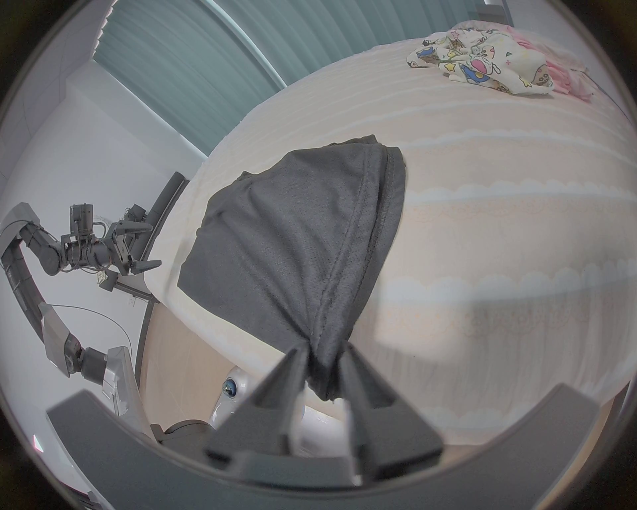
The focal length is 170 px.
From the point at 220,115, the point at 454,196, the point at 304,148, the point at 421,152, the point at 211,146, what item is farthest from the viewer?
the point at 211,146

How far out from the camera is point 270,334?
0.145 m

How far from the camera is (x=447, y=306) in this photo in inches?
3.24

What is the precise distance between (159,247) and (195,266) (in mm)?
556

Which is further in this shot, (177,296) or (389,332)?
(177,296)

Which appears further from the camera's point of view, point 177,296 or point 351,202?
point 177,296

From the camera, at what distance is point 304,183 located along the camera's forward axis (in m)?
0.187

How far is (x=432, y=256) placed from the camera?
98 mm

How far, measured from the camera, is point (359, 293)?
0.416ft

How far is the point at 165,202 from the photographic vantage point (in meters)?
1.611

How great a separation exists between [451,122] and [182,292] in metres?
0.468

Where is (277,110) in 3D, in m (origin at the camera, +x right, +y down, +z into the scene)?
(-0.154, -0.557, 0.529)

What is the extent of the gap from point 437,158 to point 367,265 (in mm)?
120

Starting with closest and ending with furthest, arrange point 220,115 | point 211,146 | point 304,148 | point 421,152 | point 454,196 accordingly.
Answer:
1. point 454,196
2. point 421,152
3. point 304,148
4. point 220,115
5. point 211,146

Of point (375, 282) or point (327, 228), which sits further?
point (327, 228)

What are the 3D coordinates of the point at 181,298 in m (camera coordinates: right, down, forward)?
(-0.245, 0.077, 0.255)

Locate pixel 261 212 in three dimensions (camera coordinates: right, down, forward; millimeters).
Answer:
(-68, -53, 200)

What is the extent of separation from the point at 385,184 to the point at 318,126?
218 millimetres

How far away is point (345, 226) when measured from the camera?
14.8cm

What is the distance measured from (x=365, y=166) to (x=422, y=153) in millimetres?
59

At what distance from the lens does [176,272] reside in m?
0.316

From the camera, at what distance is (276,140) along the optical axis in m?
0.333

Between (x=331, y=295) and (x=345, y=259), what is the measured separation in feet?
0.098
